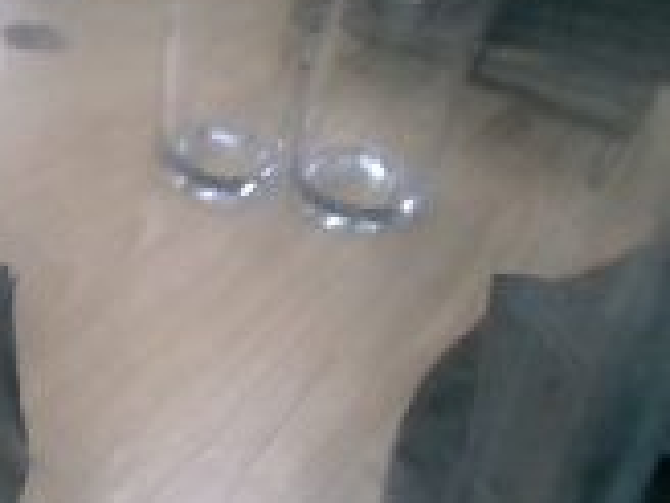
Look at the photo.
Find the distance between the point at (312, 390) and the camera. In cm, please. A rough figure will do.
Roughly 6 centimetres from the viewpoint.
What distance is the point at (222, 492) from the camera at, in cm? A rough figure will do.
6 centimetres, roughly.
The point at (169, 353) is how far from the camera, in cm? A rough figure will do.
The depth is 6 centimetres.
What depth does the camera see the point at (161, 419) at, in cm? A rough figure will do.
It's roughly 6 centimetres from the lens.
